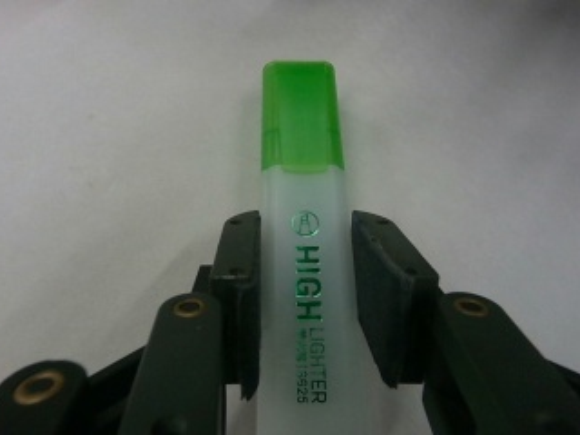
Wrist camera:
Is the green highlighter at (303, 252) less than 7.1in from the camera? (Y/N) Y
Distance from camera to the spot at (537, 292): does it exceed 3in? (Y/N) Y
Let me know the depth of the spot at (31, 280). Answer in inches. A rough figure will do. The camera is 5in from the spot at (31, 280).
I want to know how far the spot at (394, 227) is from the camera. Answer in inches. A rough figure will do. Estimated at 4in.
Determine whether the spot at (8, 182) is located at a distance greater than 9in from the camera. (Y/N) N
